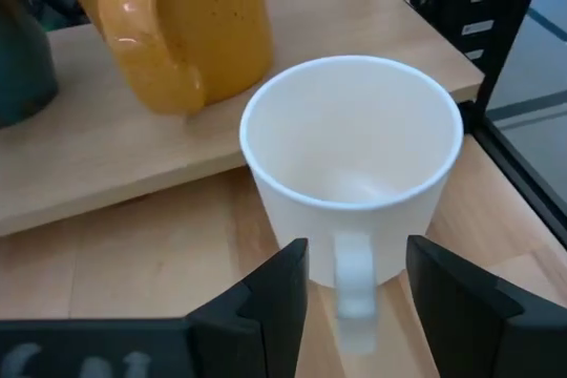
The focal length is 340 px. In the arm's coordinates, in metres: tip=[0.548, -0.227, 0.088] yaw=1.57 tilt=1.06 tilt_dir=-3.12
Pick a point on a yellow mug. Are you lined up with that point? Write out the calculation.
Yellow mug: pixel (191, 45)
Going straight down, the gripper lands at: (353, 336)
Offset right in the picture ≈ -0.078 m
Offset up in the picture ≈ 0.113 m
Picture right, in the arm's axes = (cos(yaw), sin(yaw)) = (cos(1.57), sin(1.57)) = (0.001, 1.000)
Picture up, in the arm's axes = (-sin(yaw), cos(yaw)) = (-1.000, 0.001)
Move = offset right × picture right + offset up × picture up = -0.078 × (0.001, 1.000) + 0.113 × (-1.000, 0.001) = (-0.113, -0.078) m
Goal = tip + move = (0.548, -0.227) + (-0.113, -0.078) = (0.435, -0.305) m
Distance to move = √((-0.113)² + (-0.078)²) = 0.137 m
Lined up (within 0.02 m)? 0.137 ≥ 0.02, so no
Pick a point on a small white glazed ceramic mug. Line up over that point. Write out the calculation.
Small white glazed ceramic mug: pixel (353, 127)
Going straight down, the gripper lands at: (353, 336)
Offset right in the picture ≈ 0.003 m
Offset up in the picture ≈ 0.075 m
Picture right, in the arm's axes = (cos(yaw), sin(yaw)) = (cos(1.57), sin(1.57)) = (0.001, 1.000)
Picture up, in the arm's axes = (-sin(yaw), cos(yaw)) = (-1.000, 0.001)
Move = offset right × picture right + offset up × picture up = 0.003 × (0.001, 1.000) + 0.075 × (-1.000, 0.001) = (-0.075, 0.003) m
Goal = tip + move = (0.548, -0.227) + (-0.075, 0.003) = (0.473, -0.224) m
Distance to move = √((-0.075)² + 0.003²) = 0.075 m
Lined up before moving (within 0.02 m)? 0.075 ≥ 0.02, so no
